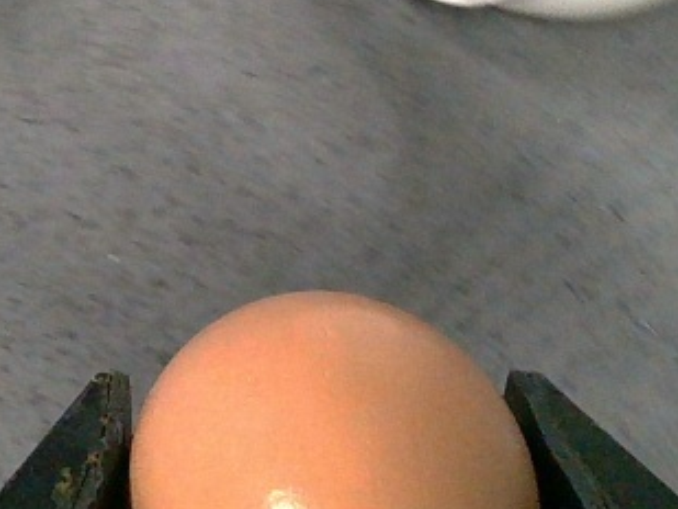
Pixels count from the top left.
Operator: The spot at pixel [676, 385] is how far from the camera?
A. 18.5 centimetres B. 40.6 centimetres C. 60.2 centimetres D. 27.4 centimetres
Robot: D
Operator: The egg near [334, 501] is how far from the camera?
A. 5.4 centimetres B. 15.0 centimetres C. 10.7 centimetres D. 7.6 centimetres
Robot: D
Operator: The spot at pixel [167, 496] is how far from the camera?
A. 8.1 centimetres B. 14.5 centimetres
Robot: A
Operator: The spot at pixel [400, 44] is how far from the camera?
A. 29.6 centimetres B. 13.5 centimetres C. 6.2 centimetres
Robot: A
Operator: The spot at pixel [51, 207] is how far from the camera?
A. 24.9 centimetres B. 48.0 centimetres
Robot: A
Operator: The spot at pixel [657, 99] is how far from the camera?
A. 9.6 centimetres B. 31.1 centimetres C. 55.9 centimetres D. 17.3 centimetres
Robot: B
